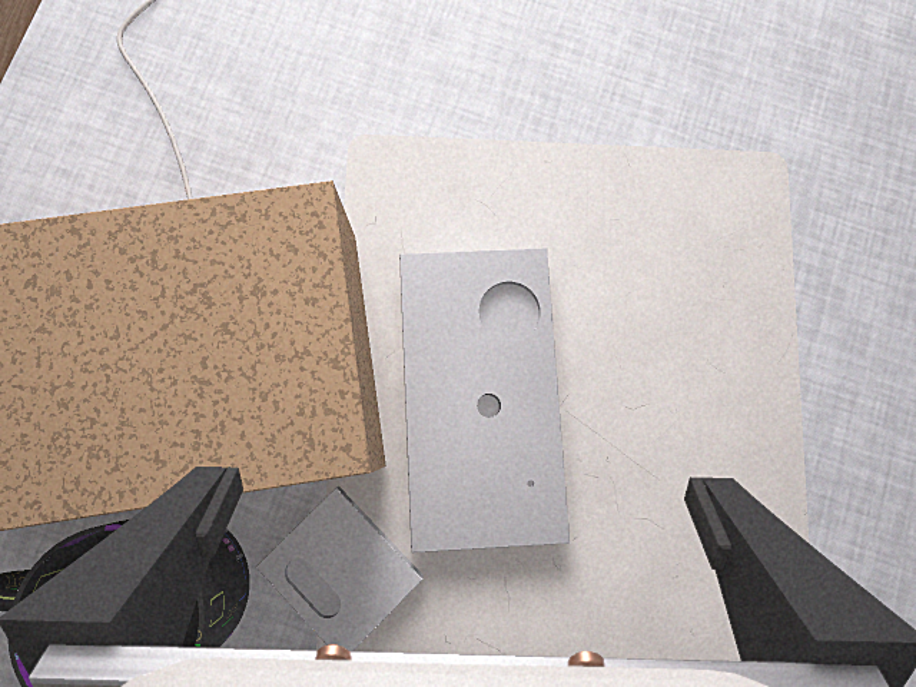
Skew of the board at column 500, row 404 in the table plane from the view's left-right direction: 87 degrees
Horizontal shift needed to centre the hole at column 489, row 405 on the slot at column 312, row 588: 5.6 inches
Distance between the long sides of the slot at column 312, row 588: 0.6 inches
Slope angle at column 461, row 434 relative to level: 0 degrees
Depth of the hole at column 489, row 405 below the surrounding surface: 0.5 inches
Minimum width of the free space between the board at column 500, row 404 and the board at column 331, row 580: 0.2 inches
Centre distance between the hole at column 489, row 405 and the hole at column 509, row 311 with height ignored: 2.3 inches
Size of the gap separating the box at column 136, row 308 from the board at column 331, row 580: 0.3 inches
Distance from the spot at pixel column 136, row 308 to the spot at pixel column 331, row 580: 7.1 inches
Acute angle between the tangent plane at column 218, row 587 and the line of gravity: 1 degree
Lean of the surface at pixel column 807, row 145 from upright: 90 degrees
